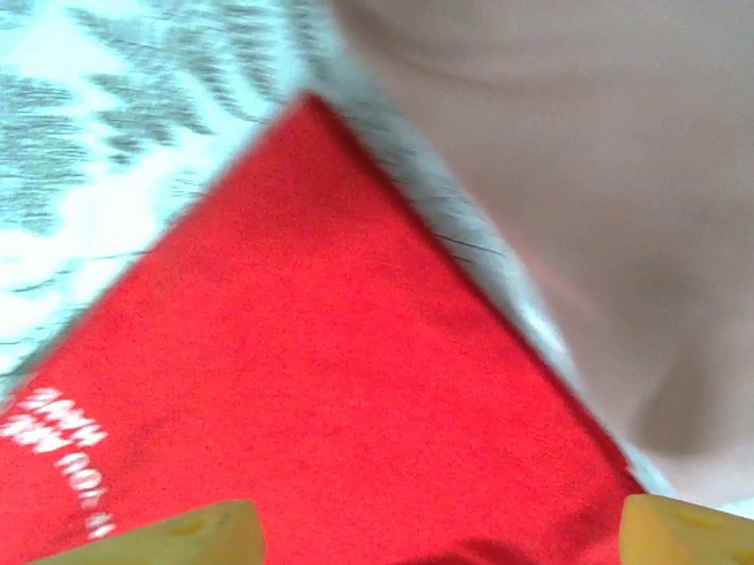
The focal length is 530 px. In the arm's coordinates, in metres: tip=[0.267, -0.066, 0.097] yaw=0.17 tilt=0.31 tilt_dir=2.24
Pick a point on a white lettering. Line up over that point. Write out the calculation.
White lettering: at (53, 435)
Going straight down, the gripper lands at: (474, 389)
Gap right in the picture ≈ -0.155 m
Gap up in the picture ≈ -0.020 m
Picture right, in the arm's axes = (cos(yaw), sin(yaw)) = (cos(0.17), sin(0.17)) = (0.986, 0.169)
Picture up, in the arm's axes = (-sin(yaw), cos(yaw)) = (-0.169, 0.986)
Move = gap right * picture right + gap up * picture up = -0.155 * (0.986, 0.169) + (-0.020) * (-0.169, 0.986) = (-0.149, -0.046) m
Target = tip + move = (0.267, -0.066) + (-0.149, -0.046) = (0.118, -0.112) m
Length of the move = sqrt((-0.149)^2 + (-0.046)^2) = 0.156 m
Lined up before the move (within 0.02 m)? 0.156 >= 0.02, so no
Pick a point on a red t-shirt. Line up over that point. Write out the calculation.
Red t-shirt: at (311, 405)
Going straight down, the gripper lands at: (474, 389)
Gap right in the picture ≈ -0.056 m
Gap up in the picture ≈ -0.007 m
Picture right, in the arm's axes = (cos(yaw), sin(yaw)) = (cos(0.17), sin(0.17)) = (0.986, 0.169)
Picture up, in the arm's axes = (-sin(yaw), cos(yaw)) = (-0.169, 0.986)
Move = gap right * picture right + gap up * picture up = -0.056 * (0.986, 0.169) + (-0.007) * (-0.169, 0.986) = (-0.054, -0.016) m
Target = tip + move = (0.267, -0.066) + (-0.054, -0.016) = (0.213, -0.082) m
Length of the move = sqrt((-0.054)^2 + (-0.016)^2) = 0.056 m
Lined up before the move (within 0.02 m)? 0.056 >= 0.02, so no
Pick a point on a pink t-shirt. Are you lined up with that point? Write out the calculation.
Pink t-shirt: at (646, 202)
Going straight down, the gripper lands at: (474, 389)
Gap right in the picture ≈ 0.035 m
Gap up in the picture ≈ 0.056 m
Picture right, in the arm's axes = (cos(yaw), sin(yaw)) = (cos(0.17), sin(0.17)) = (0.986, 0.169)
Picture up, in the arm's axes = (-sin(yaw), cos(yaw)) = (-0.169, 0.986)
Move = gap right * picture right + gap up * picture up = 0.035 * (0.986, 0.169) + 0.056 * (-0.169, 0.986) = (0.025, 0.061) m
Target = tip + move = (0.267, -0.066) + (0.025, 0.061) = (0.292, -0.005) m
Length of the move = sqrt(0.025^2 + 0.061^2) = 0.066 m
Lined up (within 0.02 m)? 0.066 >= 0.02, so no
